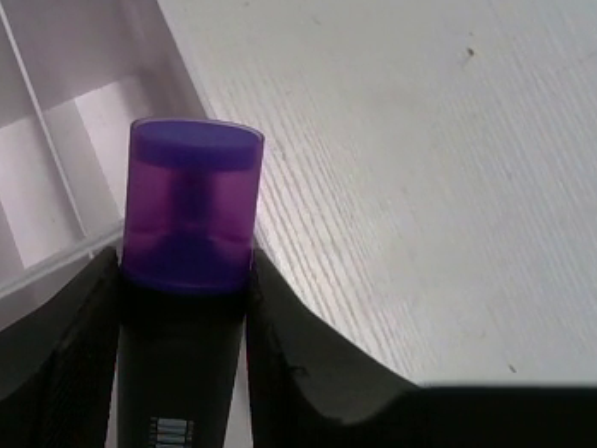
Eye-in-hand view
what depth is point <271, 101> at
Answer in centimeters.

The picture puts point <271, 101> at a depth of 32.9 cm.

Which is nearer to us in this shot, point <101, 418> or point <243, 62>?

Out of point <101, 418> and point <243, 62>, closest to the camera is point <101, 418>.

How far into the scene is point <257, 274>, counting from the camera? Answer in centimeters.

The depth of point <257, 274> is 13.1 cm.

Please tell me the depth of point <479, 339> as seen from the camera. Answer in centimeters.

Point <479, 339> appears at a camera distance of 32.3 cm.

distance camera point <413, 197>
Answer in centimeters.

Seen from the camera, point <413, 197> lies at a depth of 32.9 cm.

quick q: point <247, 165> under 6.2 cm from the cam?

Nope.

